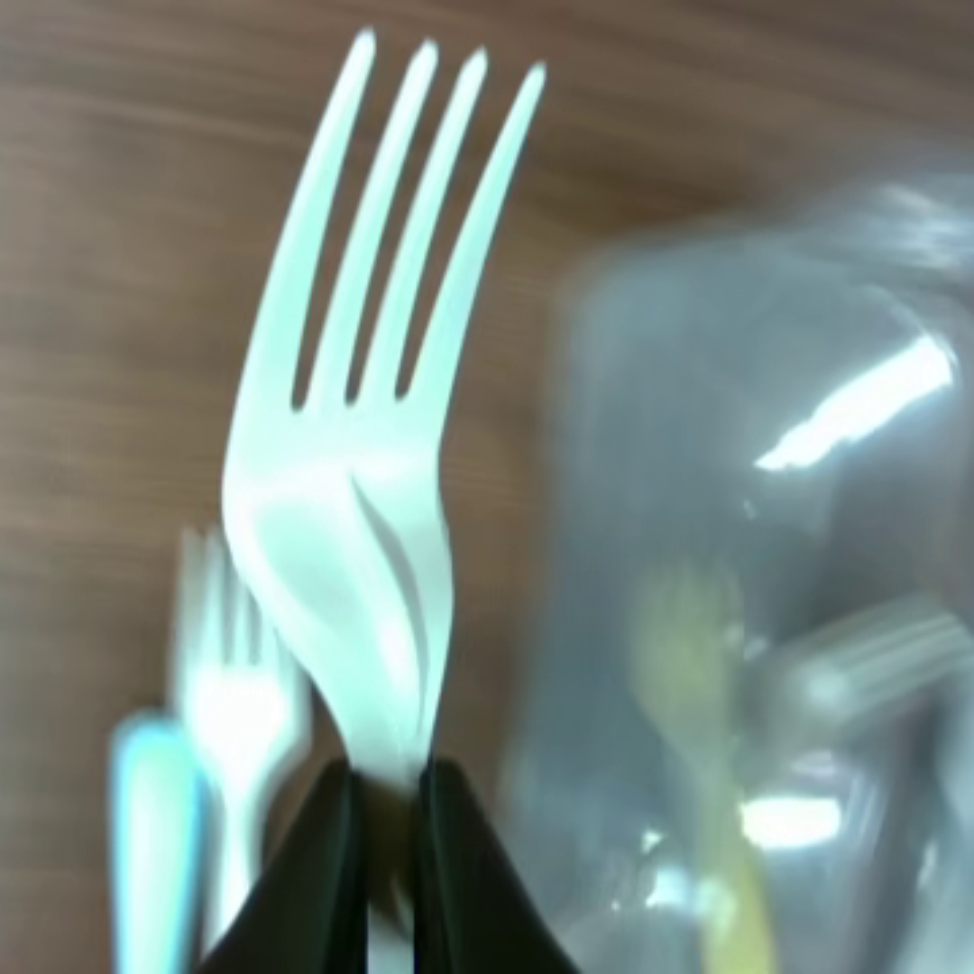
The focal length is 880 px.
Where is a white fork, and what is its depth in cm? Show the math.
Pixel: (239, 693)
Edge pixels: (193, 740), (309, 724)
Size in pixels = √((309 - 193)² + (740 - 724)²) = 117 px
Actual size ≈ 2.8 cm
Depth = focal length × actual size / size in pixels = 880 × 2.8 / 117 = 21.1 cm
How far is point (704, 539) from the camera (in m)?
0.227
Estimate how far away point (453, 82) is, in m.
0.189
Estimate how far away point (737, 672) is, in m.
0.238
